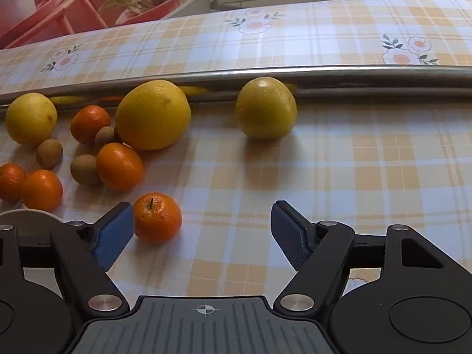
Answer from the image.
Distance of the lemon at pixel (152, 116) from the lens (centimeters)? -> 24.6 cm.
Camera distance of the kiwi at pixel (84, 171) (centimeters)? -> 26.1 cm.
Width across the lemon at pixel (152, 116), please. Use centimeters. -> 6.3 cm.
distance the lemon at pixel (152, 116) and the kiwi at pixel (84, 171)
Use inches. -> 3.0 in.
